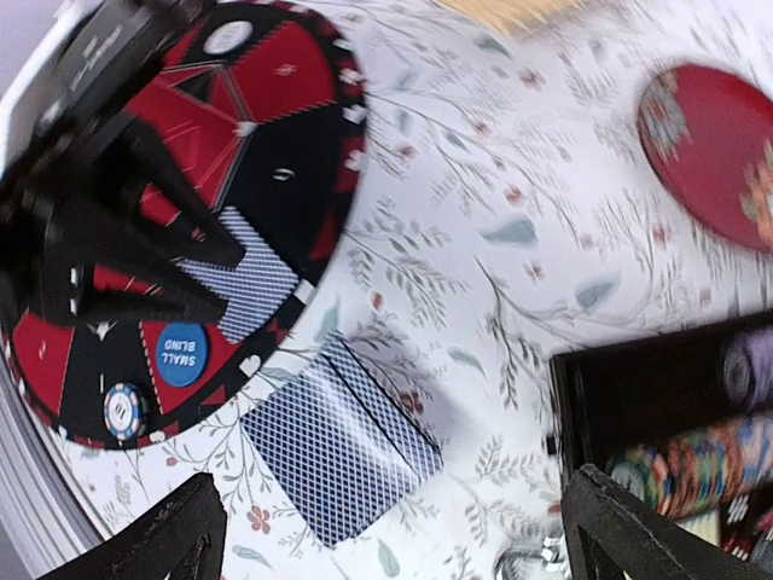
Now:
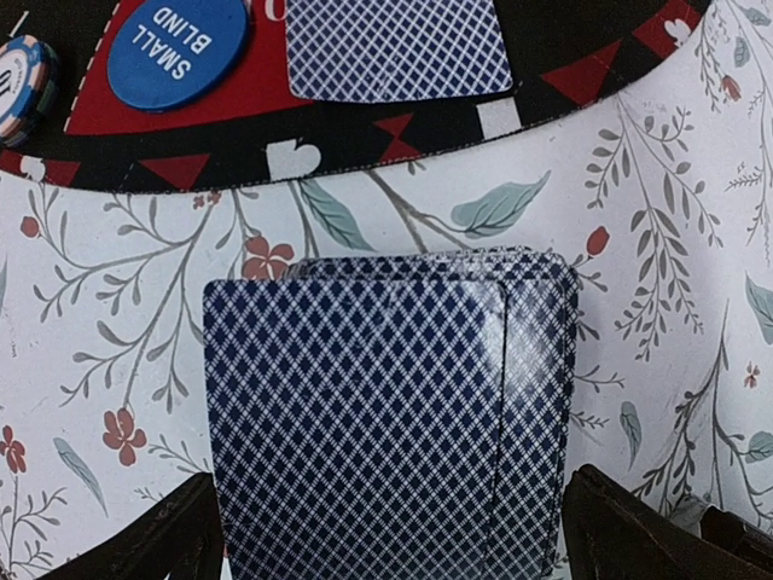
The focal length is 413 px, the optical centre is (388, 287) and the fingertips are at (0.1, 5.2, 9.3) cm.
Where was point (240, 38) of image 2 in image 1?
[203, 334]
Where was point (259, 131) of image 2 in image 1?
[233, 363]
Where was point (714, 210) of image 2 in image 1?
[433, 229]
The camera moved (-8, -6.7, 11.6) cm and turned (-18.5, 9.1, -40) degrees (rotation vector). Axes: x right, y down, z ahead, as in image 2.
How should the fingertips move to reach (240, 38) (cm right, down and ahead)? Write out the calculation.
Same point in image 1: (203, 334)
Lens distortion: too large to triangulate
Depth by eye ≈ 9.9 cm
Right of the camera ≈ -4.3 cm
Down from the camera ≈ -7.2 cm
From the fingertips = (right, down, depth) - fingertips = (-4.3, -7.2, 9.9) - (0.1, 5.2, 9.3) = (-4.4, -12.4, 0.6) cm
Between the fingers? no
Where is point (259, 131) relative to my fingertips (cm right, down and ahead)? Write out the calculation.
Same point in image 1: (233, 363)
Lens distortion: too large to triangulate
Depth by eye ≈ 10.3 cm
Right of the camera ≈ -3.5 cm
Down from the camera ≈ -4.3 cm
From the fingertips = (right, down, depth) - fingertips = (-3.5, -4.3, 10.3) - (0.1, 5.2, 9.3) = (-3.6, -9.5, 1.0) cm
Between the fingers? no
